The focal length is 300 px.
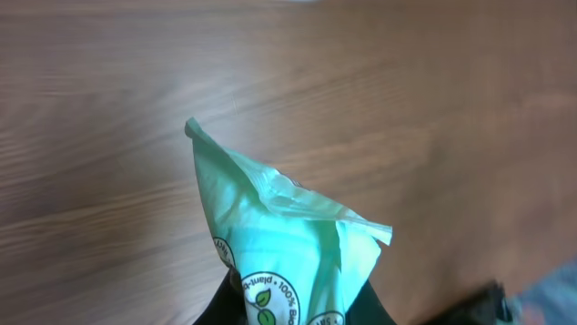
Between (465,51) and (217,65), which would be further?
(465,51)

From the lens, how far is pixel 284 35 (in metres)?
0.424

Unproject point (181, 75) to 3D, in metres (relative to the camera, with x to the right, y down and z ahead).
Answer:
(-0.135, -0.110, 0.373)

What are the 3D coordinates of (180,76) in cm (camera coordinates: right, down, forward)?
(-13.6, -10.9, 37.3)

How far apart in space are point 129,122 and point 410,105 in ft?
1.451

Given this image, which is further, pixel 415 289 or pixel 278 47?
pixel 415 289

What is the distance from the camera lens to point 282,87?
1.396 feet

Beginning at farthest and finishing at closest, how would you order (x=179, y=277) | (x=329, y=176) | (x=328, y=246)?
(x=329, y=176)
(x=179, y=277)
(x=328, y=246)

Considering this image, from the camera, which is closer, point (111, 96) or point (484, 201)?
point (111, 96)

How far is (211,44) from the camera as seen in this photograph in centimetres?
38.5

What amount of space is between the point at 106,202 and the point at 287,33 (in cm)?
32.5

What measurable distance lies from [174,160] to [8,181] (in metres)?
0.165

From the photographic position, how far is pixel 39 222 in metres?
0.322

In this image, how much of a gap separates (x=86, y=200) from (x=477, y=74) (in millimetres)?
693

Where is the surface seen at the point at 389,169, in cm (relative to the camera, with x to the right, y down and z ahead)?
(17.3, 1.3, 50.7)

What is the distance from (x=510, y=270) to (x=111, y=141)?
0.822m

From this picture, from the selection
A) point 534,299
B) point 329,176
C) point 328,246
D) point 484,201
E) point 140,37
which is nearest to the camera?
point 328,246

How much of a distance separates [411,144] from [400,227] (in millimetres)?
149

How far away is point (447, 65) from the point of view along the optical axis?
0.550 meters

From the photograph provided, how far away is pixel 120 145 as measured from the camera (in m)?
0.349

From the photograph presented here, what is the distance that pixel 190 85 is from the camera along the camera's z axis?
37.7 centimetres

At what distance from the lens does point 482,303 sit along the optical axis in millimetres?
610

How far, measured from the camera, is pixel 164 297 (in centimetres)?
37.5
